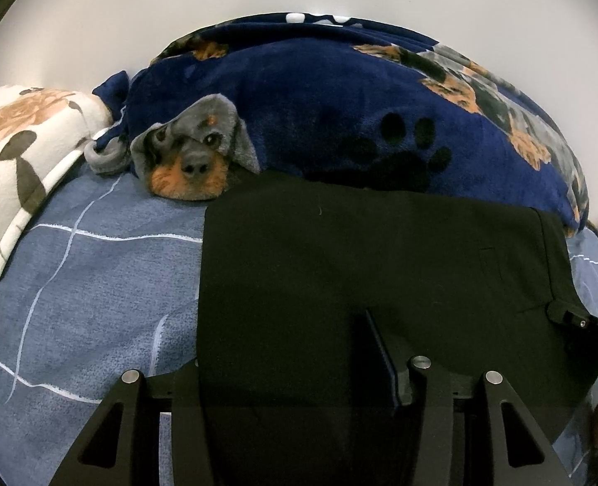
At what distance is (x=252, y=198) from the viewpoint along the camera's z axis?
0.160 metres

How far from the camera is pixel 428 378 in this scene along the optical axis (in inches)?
2.55

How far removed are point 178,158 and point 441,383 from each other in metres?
0.203

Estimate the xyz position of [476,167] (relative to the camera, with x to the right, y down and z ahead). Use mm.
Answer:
(146, -64, 169)

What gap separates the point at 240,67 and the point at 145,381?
21.6 cm

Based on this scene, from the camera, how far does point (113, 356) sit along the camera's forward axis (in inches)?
3.59

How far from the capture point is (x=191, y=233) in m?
0.162

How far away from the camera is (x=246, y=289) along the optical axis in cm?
11.1

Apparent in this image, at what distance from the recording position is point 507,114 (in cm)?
17.6

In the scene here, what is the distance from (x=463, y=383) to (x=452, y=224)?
0.123 meters

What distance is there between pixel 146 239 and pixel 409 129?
0.198m

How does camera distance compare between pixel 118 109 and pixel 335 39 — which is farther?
pixel 118 109

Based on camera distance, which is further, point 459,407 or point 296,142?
point 296,142

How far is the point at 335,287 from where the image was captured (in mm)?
118

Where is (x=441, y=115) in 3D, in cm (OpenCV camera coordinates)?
(10.8, -9.8, 15.7)

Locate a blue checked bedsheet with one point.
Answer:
(80,264)

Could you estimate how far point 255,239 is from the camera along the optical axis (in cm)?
13.5
